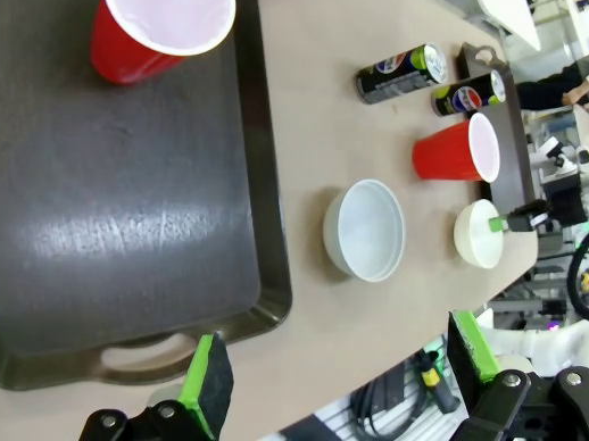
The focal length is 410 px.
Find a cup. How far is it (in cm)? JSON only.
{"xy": [166, 9], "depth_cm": 29.7}
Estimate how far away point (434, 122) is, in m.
0.67
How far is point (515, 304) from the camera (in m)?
2.47
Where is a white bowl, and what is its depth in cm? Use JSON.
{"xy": [364, 230], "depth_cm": 48.8}
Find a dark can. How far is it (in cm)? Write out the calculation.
Location: (416, 68)
Edge pixels: (395, 56), (407, 92)
Apparent span = sqrt((407 - 395)^2 + (92 - 56)^2) = 38 px
Real span ≈ 4.7 cm
Depth = focal length * real span / apparent span = 410 * 4.7 / 38 = 50.7 cm
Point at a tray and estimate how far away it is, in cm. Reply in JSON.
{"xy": [118, 214], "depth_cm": 30.4}
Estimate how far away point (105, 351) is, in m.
0.27
